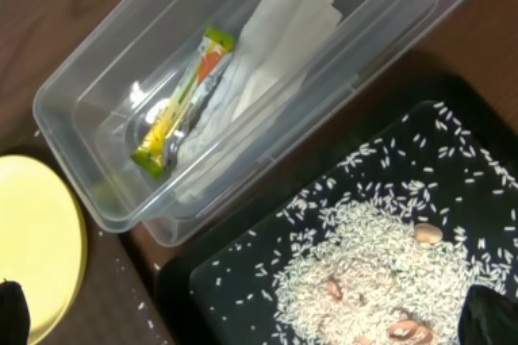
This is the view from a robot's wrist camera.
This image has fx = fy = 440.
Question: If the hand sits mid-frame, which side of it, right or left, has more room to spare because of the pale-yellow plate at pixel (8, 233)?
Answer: Right.

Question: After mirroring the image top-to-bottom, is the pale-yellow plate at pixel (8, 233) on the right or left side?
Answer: Left.

